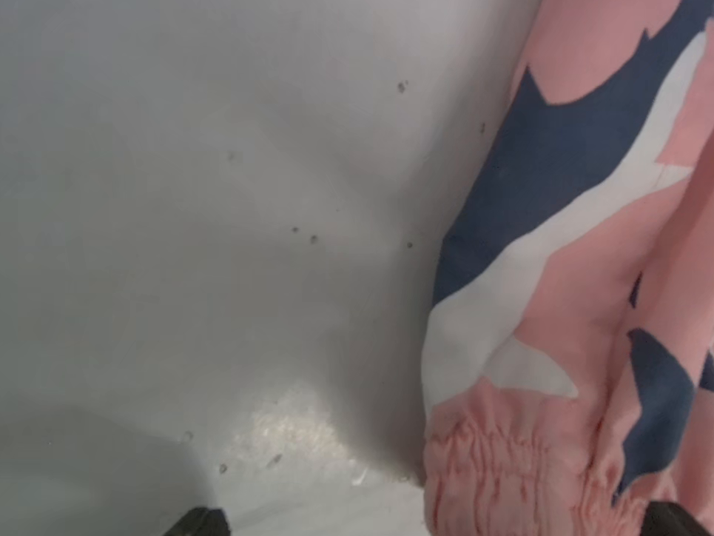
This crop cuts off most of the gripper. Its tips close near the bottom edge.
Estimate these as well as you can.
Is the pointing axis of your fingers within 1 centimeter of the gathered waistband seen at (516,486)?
nope
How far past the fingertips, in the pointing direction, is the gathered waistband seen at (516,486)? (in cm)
0.9 centimeters
